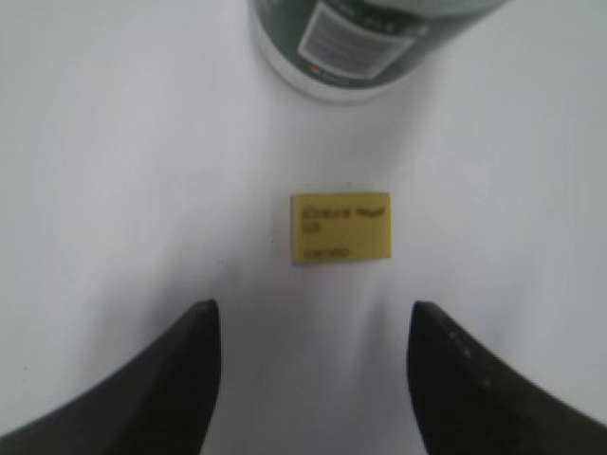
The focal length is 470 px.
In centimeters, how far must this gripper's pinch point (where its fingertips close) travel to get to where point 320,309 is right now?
3.2

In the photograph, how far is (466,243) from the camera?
160mm

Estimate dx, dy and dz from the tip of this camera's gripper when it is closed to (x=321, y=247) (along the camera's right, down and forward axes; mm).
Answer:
(3, -21, 20)

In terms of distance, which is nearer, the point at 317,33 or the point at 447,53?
the point at 317,33

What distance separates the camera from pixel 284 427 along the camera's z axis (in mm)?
152

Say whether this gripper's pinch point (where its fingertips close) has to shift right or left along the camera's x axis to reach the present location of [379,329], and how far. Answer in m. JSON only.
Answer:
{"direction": "right", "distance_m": 0.023}

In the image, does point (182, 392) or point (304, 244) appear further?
point (304, 244)

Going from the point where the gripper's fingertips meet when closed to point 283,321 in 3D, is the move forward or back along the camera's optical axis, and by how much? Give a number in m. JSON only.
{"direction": "forward", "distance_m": 0.031}

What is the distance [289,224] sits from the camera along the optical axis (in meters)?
0.150

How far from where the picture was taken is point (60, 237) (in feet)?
0.460

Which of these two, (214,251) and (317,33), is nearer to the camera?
(317,33)

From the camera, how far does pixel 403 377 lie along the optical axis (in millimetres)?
158

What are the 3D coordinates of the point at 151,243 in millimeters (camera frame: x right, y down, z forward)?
(-47, 9, 144)

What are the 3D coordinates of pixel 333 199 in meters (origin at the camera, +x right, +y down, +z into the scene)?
(0.009, -0.004, 0.140)

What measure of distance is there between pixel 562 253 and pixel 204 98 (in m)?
0.134

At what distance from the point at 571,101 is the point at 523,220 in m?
0.045

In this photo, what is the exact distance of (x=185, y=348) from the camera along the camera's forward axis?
9.2 cm

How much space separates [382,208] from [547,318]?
3.01 inches

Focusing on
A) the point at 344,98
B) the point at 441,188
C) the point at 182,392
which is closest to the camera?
the point at 182,392

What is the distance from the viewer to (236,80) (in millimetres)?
147

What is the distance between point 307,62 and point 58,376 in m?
0.117

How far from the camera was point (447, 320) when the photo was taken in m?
0.105

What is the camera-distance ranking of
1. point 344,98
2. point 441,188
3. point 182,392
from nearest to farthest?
1. point 182,392
2. point 344,98
3. point 441,188

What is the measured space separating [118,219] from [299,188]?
0.057m

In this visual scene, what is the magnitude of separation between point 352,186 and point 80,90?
0.289 ft

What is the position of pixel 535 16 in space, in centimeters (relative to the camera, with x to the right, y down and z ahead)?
(7.9, -6.7, 16.2)

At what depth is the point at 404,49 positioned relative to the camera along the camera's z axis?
0.092 meters
